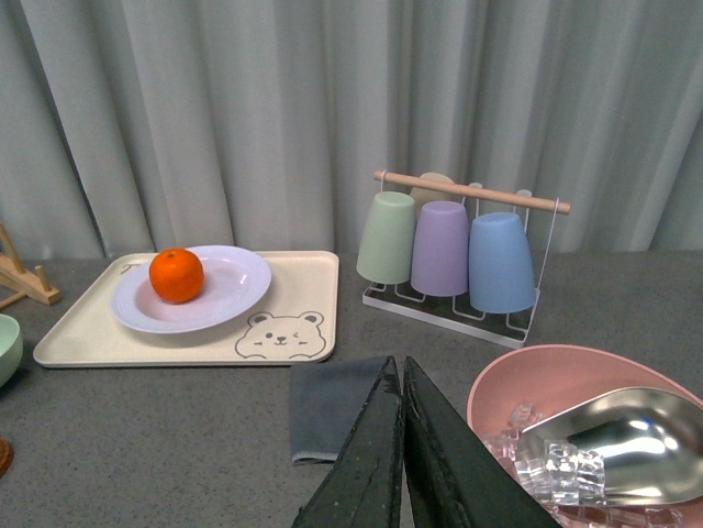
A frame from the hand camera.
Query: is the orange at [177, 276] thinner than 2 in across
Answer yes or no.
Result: No.
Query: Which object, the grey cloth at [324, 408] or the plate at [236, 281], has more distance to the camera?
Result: plate
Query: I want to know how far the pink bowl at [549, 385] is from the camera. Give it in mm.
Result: 416
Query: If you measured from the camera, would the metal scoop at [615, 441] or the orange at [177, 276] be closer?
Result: metal scoop
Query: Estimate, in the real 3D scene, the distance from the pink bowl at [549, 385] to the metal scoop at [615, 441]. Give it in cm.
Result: 7.9
